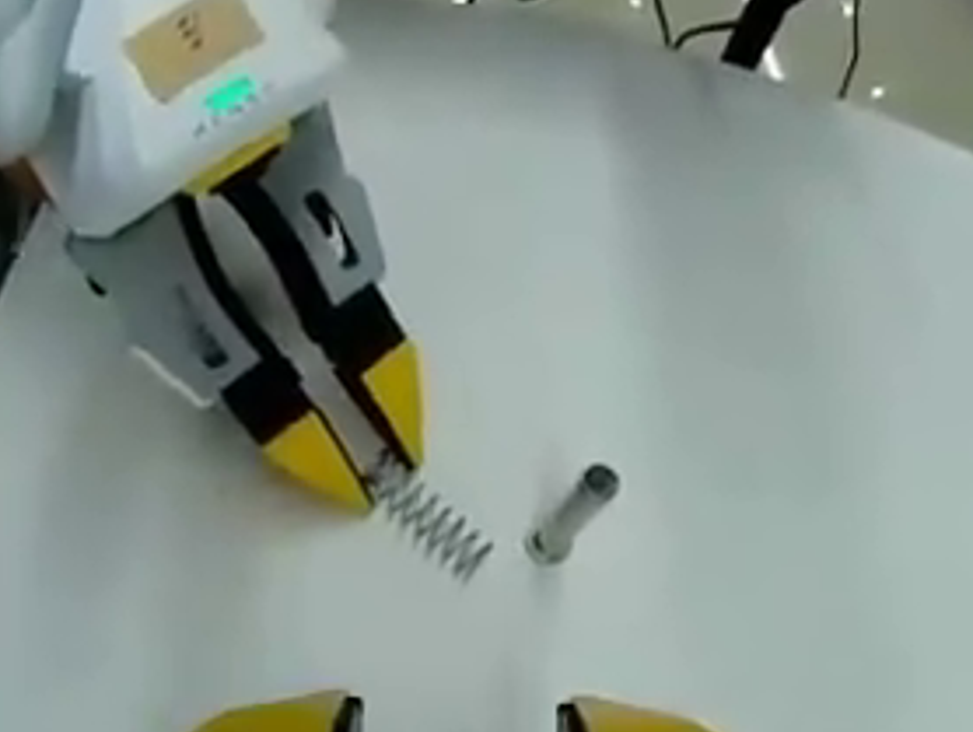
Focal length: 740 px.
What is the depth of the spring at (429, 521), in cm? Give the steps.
Actual span ≈ 5.0 cm
Endpoints: (376, 475), (481, 567)
Span in pixels = √((481 - 376)² + (567 - 475)²) = 140 px
Distance = focal length × actual span / span in pixels = 740 × 5.0 / 140 = 26.4 cm
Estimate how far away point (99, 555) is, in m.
0.23
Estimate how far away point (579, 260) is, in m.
0.33
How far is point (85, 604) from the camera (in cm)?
22.3
